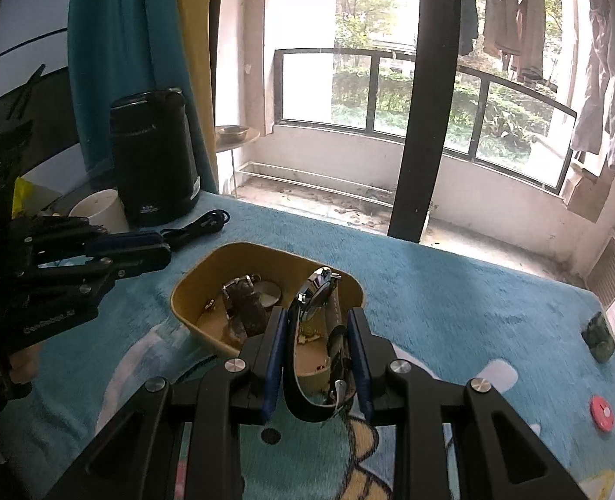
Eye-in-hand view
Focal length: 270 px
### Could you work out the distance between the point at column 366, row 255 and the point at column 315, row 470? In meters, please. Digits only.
0.257

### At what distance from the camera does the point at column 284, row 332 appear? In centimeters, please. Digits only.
10.0

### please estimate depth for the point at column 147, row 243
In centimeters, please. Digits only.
15.8

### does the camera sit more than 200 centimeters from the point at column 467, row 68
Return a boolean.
false

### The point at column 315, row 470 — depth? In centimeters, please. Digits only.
14.4

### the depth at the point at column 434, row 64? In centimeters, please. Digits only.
28.7

